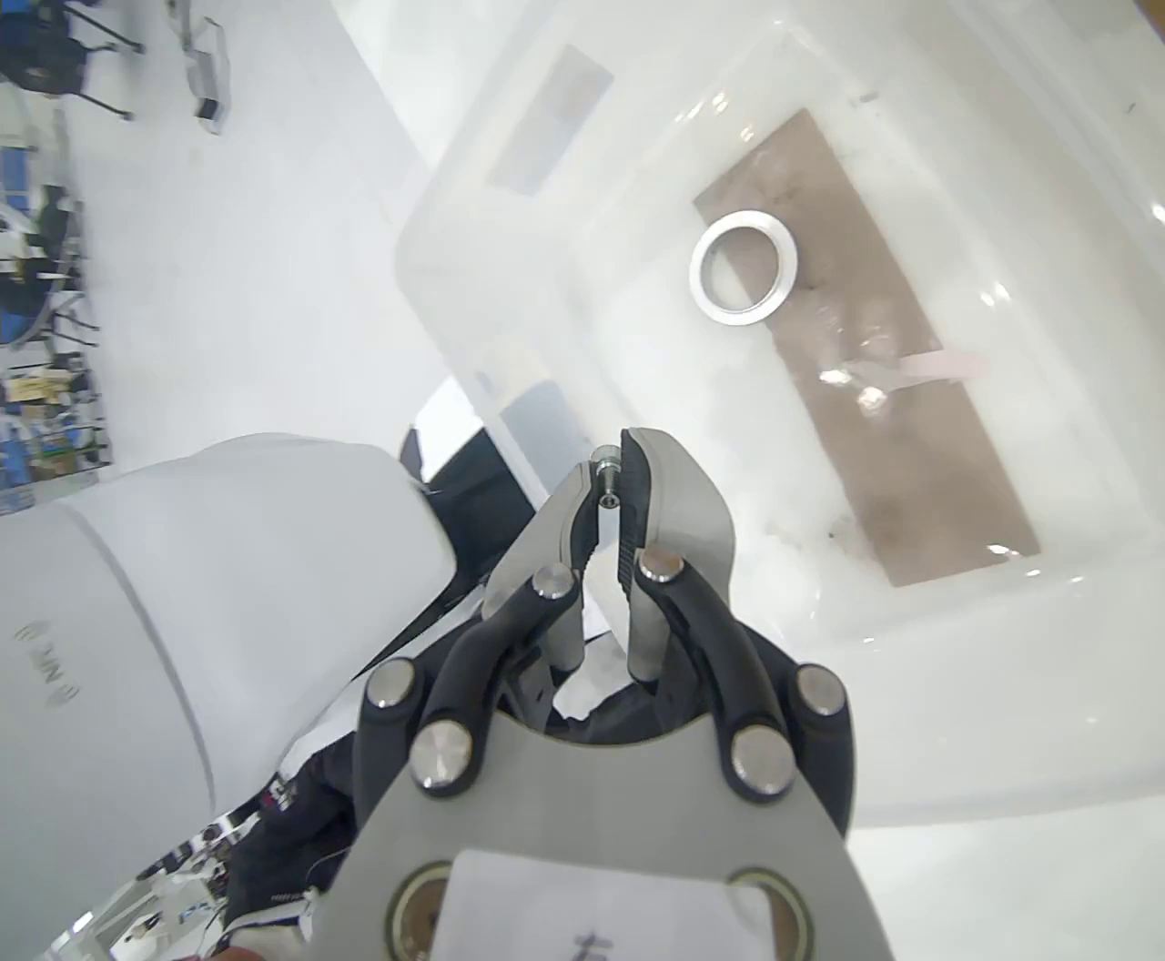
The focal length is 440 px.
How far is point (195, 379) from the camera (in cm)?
200.4
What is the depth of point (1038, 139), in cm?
15.0
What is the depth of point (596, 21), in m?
0.145
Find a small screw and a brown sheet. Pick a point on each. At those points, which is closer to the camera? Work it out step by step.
Small screw: at (603, 463), depth ~ 12.6 cm
Brown sheet: at (912, 440), depth ~ 19.5 cm
Comparison: 12.6 < 19.5
Answer: small screw
